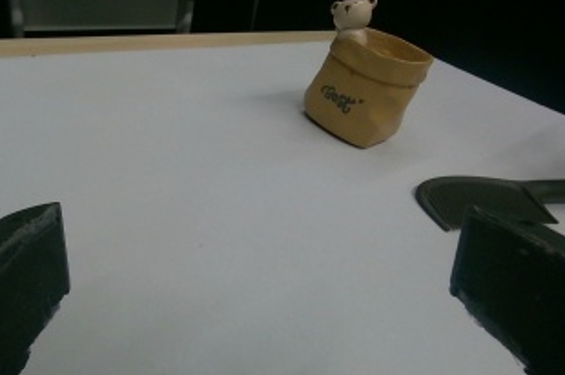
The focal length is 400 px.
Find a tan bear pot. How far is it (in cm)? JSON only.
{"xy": [359, 93], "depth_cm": 30.8}
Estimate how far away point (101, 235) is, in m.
0.202
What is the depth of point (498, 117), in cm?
46.8
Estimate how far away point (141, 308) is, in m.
0.175
